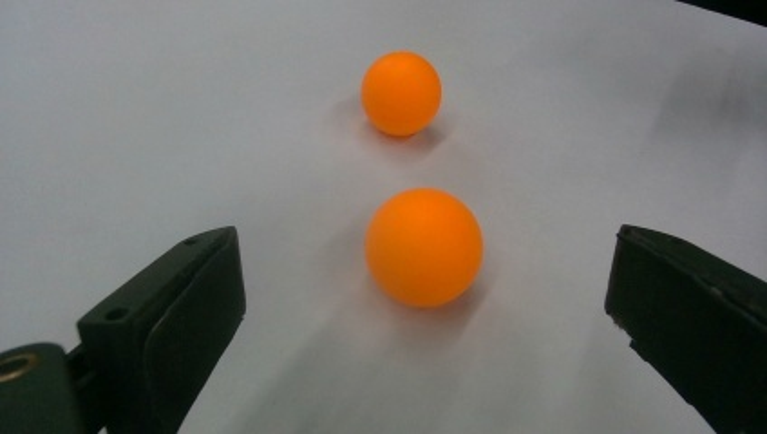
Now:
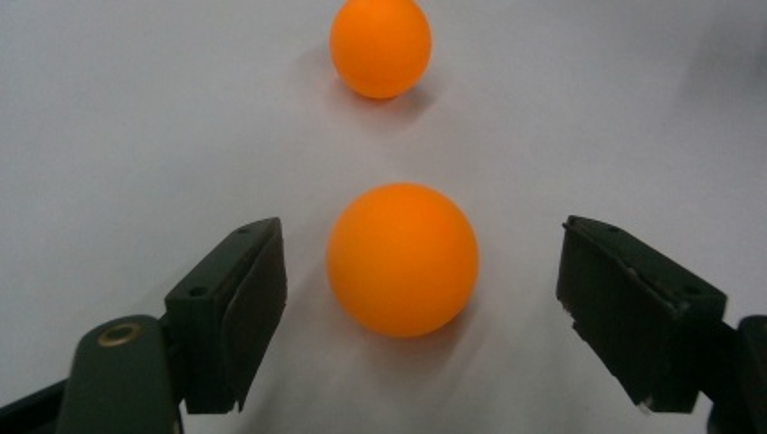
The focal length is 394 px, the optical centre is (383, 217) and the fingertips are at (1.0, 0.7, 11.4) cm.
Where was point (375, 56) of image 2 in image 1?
[397, 102]
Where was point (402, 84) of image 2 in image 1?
[419, 123]
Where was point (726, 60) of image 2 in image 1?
[692, 103]
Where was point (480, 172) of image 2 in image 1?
[485, 192]
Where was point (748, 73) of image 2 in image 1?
[712, 112]
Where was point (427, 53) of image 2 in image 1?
[439, 99]
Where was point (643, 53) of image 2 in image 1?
[621, 98]
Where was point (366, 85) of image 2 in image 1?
[389, 125]
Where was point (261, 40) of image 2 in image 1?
[303, 94]
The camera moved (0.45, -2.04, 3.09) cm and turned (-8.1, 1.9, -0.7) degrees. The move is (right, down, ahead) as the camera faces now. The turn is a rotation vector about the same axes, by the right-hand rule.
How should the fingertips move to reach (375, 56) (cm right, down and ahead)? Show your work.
In image 1: (397, 102)
Lens distortion: small
Corrected for the turn = (397, 102) rotated by (8.1, -1.9, 0.7) degrees = (386, 39)
Shift in y = 39 - 56 = -17 px
Pixels from centre = 39 - 217 = -178 px
Depth = (focal length * move down - pixels from centre * move ahead) / shift = (394 * (-2.04) - (-178) * 3.09) / (-17) = (-803.76 - (-550.02)) / (-17) = -253.74 / (-17) = 14.9 cm
Right of the camera = (x - centre x) * depth / focal length = (375 - 383) * 14.9 / 394 = -0.3 cm
Down from the camera = (y - centre y) * depth / focal length = (56 - 217) * 14.9 / 394 = -6.1 cm
Offset = (right, down, depth) - fingertips = (-0.3, -6.1, 14.9) - (1.0, 0.7, 11.4) = (-1.3, -6.8, 3.5) cm
Is that point where the fingertips would close? no
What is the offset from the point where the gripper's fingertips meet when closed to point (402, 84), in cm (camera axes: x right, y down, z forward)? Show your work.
In image 1: (419, 123)
Lens distortion: small
Corrected for the turn = (419, 123) rotated by (8.1, -1.9, 0.7) degrees = (409, 62)
Shift in y = 62 - 84 = -22 px
Pixels from centre = 62 - 217 = -155 px
Depth = (focal length * move down - pixels from centre * move ahead) / shift = (394 * (-2.04) - (-155) * 3.09) / (-22) = (-803.76 - (-478.95)) / (-22) = -324.81 / (-22) = 14.8 cm
Right of the camera = (x - centre x) * depth / focal length = (402 - 383) * 14.8 / 394 = 0.7 cm
Down from the camera = (y - centre y) * depth / focal length = (84 - 217) * 14.8 / 394 = -5.0 cm
Offset = (right, down, depth) - fingertips = (0.7, -5.0, 14.8) - (1.0, 0.7, 11.4) = (-0.3, -5.7, 3.4) cm
Is that point where the fingertips would close? no
